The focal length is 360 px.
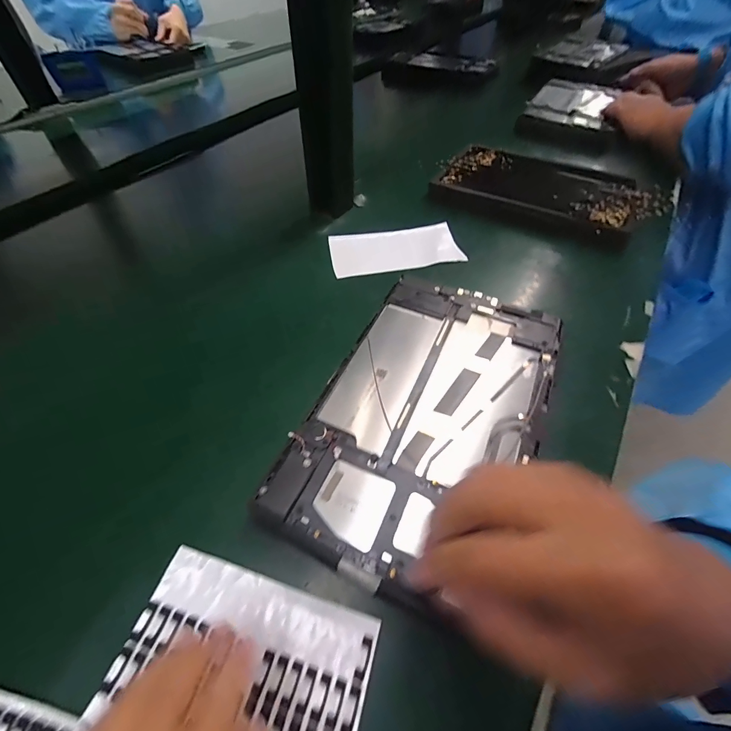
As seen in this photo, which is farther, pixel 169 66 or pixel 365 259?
pixel 169 66

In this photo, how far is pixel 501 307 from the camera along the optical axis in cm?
32.2

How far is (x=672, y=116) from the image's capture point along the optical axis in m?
0.518

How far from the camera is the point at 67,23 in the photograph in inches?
35.95

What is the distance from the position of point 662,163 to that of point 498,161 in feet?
0.864

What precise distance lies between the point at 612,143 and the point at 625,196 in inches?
8.04

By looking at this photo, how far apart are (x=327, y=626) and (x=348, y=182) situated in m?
0.435

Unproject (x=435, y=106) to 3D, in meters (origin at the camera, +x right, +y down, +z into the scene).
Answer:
(0.174, -0.640, 0.895)

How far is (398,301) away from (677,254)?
0.612 metres

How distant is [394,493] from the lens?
22.0 cm

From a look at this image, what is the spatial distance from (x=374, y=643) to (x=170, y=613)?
0.115m

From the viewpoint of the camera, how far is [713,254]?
1.975 feet

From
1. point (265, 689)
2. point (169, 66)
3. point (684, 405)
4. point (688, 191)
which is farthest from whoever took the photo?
point (684, 405)

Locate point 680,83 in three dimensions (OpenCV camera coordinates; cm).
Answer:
(55.7, -49.9, 64.2)

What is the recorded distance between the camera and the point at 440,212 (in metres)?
0.493

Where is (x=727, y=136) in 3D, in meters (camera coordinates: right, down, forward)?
(0.436, -0.276, 0.436)

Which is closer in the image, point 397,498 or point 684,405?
point 397,498

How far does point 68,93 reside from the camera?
2.509ft

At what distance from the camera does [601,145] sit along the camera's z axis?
0.581 m

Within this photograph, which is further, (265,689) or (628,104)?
(628,104)

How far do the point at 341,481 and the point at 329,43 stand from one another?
0.378m

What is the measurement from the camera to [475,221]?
18.70 inches

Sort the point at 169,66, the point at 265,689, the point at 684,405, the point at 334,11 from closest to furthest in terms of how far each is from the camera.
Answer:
the point at 265,689, the point at 334,11, the point at 169,66, the point at 684,405
